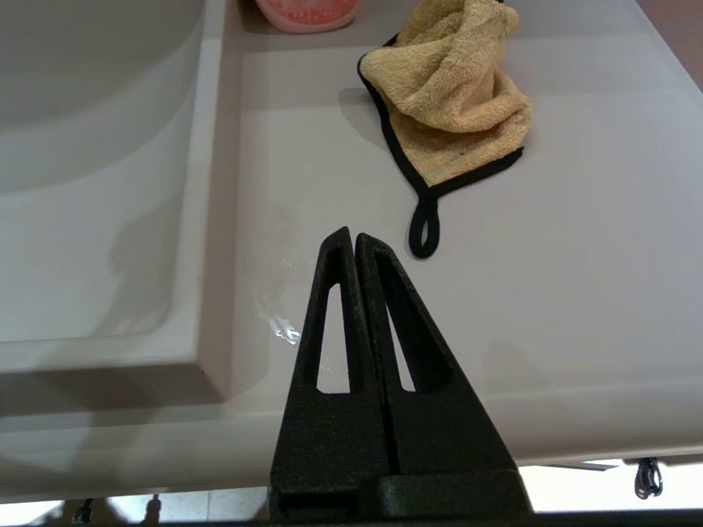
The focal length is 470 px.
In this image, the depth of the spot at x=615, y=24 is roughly forty-four centimetres.
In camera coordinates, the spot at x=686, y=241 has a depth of thirty-one centimetres.
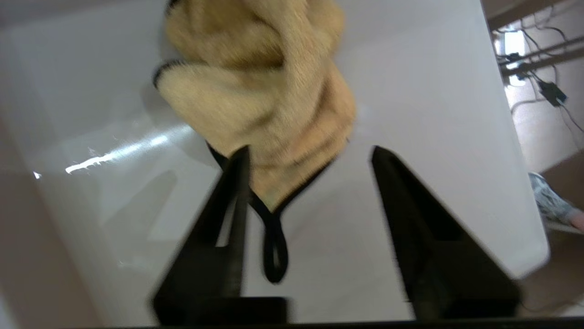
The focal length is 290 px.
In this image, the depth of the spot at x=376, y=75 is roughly twenty-four centimetres.
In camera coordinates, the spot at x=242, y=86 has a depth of eighteen centimetres.
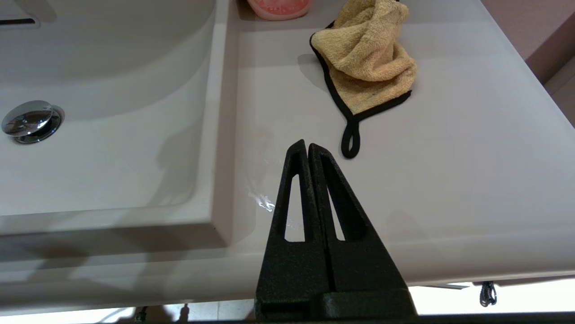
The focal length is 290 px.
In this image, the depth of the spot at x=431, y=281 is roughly twenty-five centimetres.
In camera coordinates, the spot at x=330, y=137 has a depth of thirty-two centimetres.
